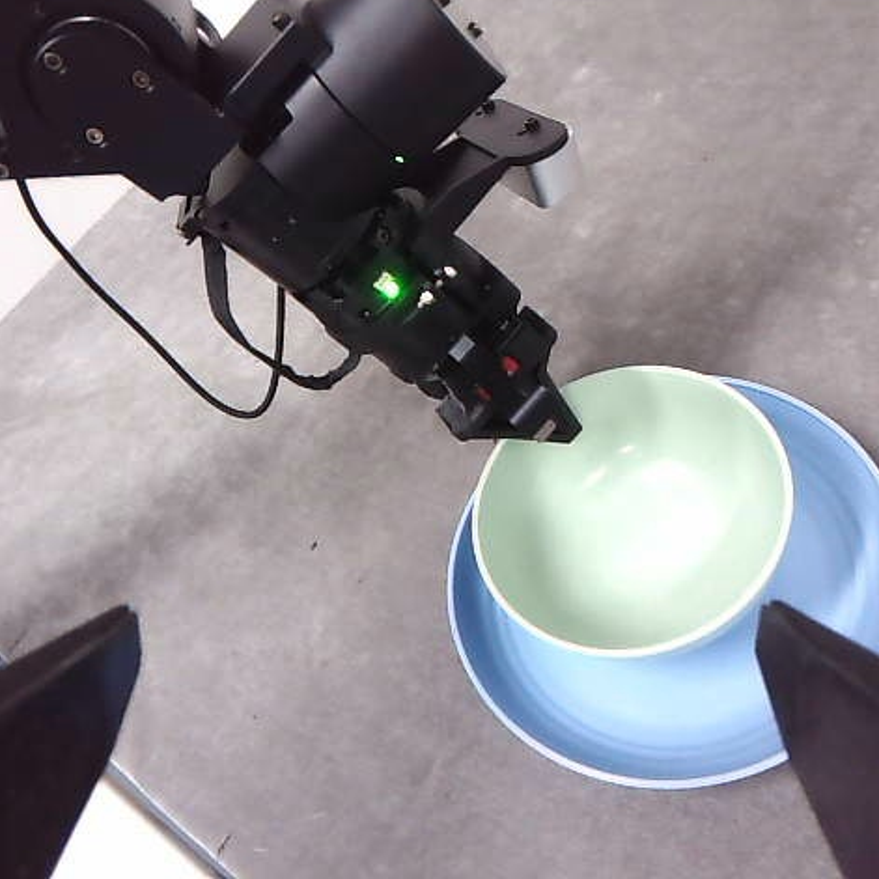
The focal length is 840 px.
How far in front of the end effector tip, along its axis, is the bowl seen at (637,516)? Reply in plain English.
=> The gripper's remaining advance to be level with the bowl seen at (637,516) is 259 mm.
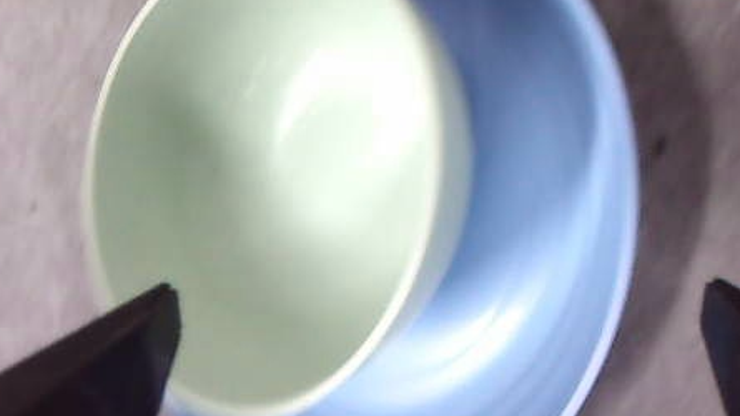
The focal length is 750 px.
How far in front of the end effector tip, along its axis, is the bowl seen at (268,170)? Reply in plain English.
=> The gripper's remaining advance to be level with the bowl seen at (268,170) is 153 mm.
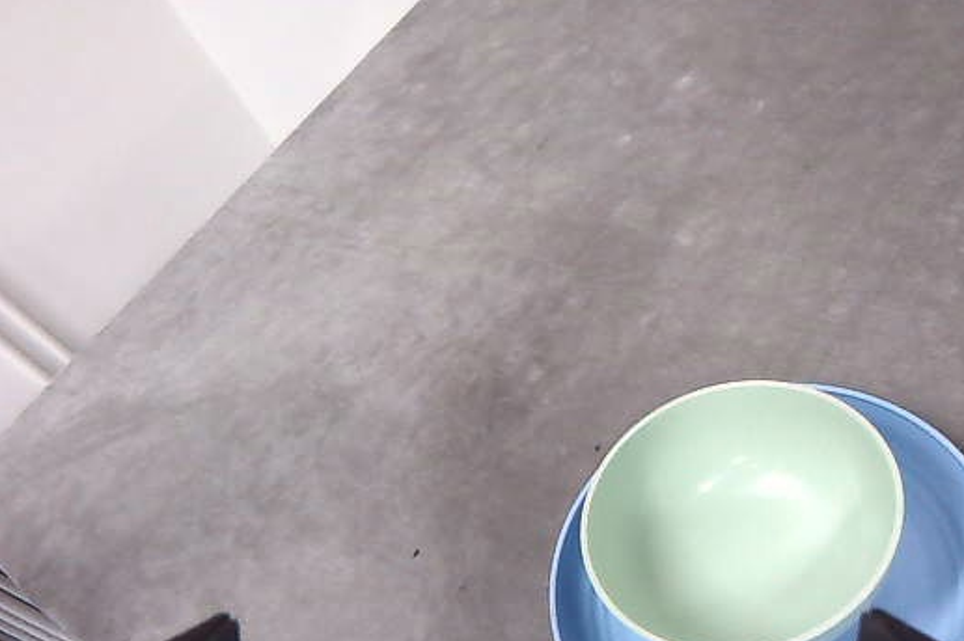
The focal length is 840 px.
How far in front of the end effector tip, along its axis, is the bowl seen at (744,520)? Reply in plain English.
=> The gripper's remaining advance to be level with the bowl seen at (744,520) is 263 mm.
